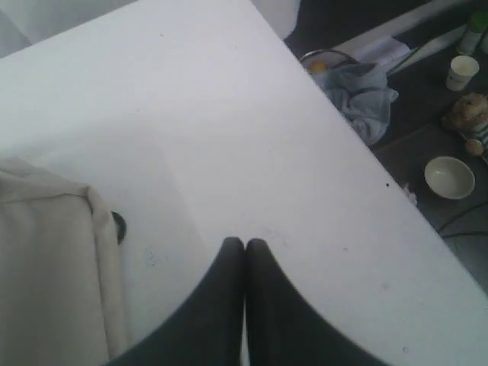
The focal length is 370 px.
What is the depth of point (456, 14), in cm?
124.3
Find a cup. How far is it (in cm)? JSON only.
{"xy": [463, 73], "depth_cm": 106.3}
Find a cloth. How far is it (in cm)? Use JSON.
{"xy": [363, 91], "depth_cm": 102.9}
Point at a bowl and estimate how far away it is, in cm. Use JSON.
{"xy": [449, 176], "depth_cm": 105.4}
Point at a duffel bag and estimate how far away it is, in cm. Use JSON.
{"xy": [46, 268], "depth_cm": 27.3}
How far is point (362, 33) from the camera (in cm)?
126.1
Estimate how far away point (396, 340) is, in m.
0.25
